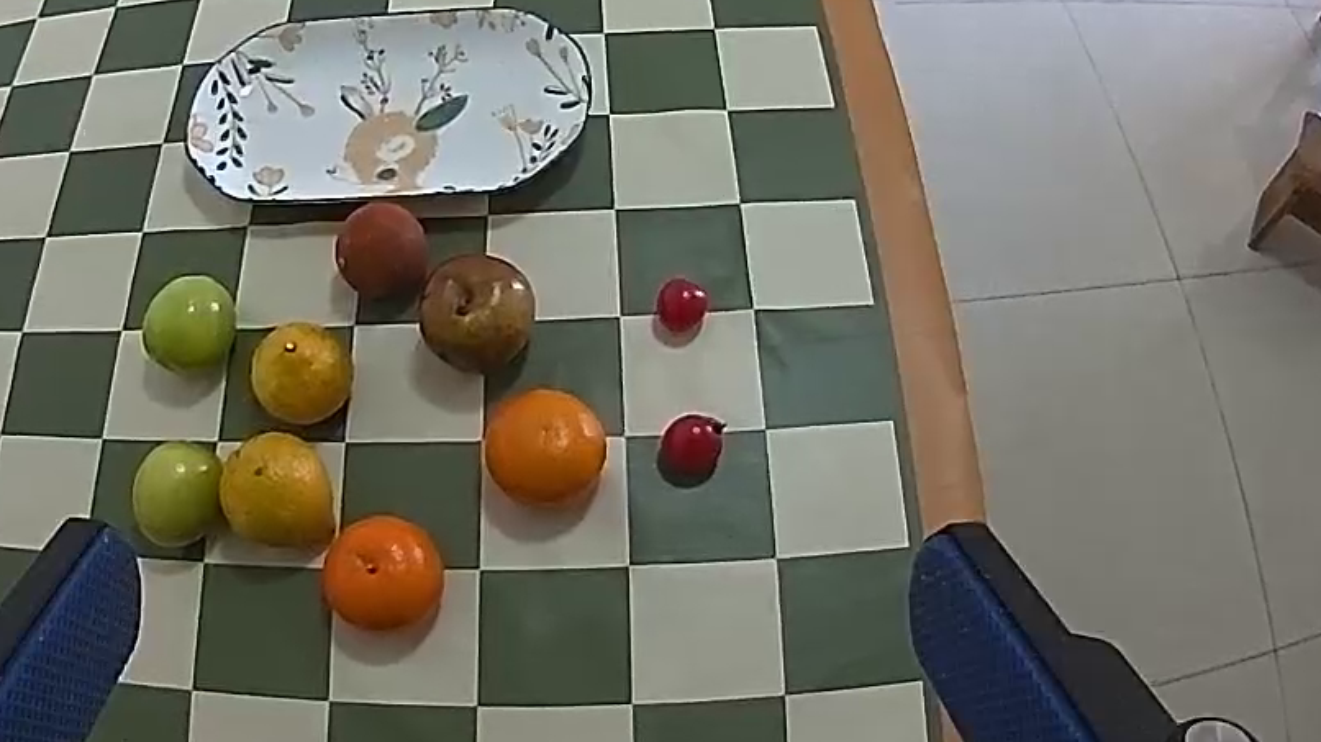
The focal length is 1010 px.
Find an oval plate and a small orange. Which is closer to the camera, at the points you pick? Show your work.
Oval plate: pixel (431, 102), depth ≈ 69.0 cm
Small orange: pixel (541, 441), depth ≈ 52.4 cm
Depths: 52.4 < 69.0
Answer: small orange
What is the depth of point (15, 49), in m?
0.780
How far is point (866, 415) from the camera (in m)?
0.554
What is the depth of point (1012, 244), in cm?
140.5
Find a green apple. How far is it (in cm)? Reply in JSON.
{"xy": [177, 479], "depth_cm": 52.7}
